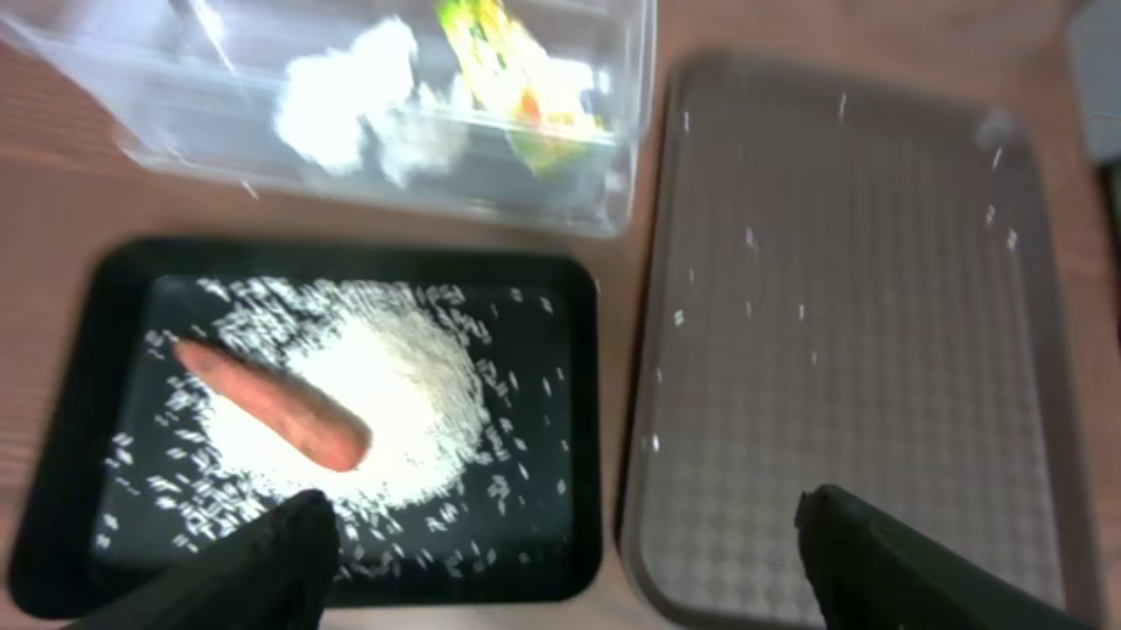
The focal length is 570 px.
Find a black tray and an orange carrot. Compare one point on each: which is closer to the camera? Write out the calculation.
Black tray: at (552, 350), depth ≈ 35.7 cm
Orange carrot: at (268, 406), depth ≈ 30.2 cm
Comparison: 30.2 < 35.7
Closer to the camera: orange carrot
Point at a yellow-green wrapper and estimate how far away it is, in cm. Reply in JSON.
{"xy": [500, 51], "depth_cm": 36.7}
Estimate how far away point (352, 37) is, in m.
0.399
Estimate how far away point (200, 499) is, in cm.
30.4
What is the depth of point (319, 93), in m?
0.289
